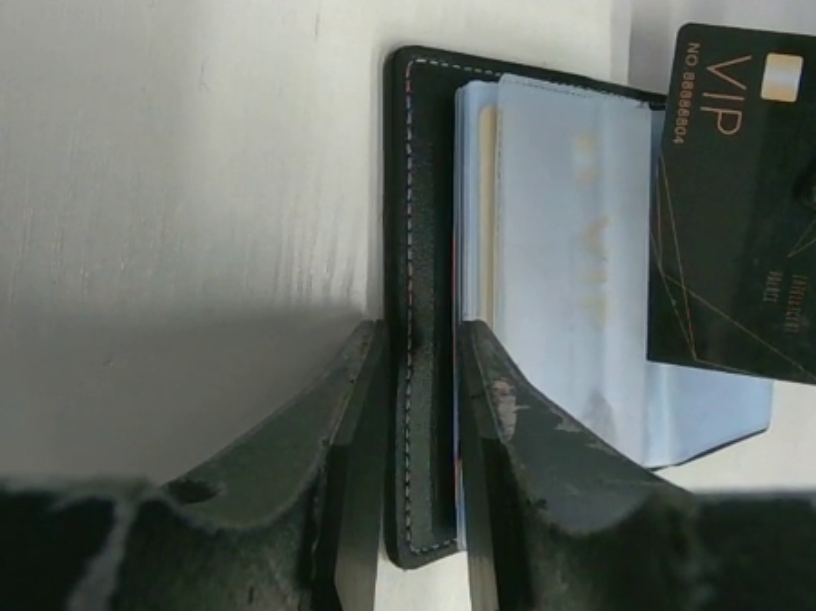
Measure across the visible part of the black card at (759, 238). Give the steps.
Real size ~ 8.3 cm
Endpoints: (738, 371), (793, 34)
Size in the image = sqrt((793 - 738)**2 + (371 - 34)**2) = 341 px
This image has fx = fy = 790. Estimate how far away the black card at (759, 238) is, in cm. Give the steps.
Depth = focal length * real size / size in the image = 790 * 8.3 / 341 = 19.2 cm
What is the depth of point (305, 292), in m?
0.143
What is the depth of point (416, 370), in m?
0.154
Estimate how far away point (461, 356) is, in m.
0.136
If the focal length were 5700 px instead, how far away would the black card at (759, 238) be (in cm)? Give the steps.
Depth = focal length * real size / size in the image = 5700 * 8.3 / 341 = 138.7 cm
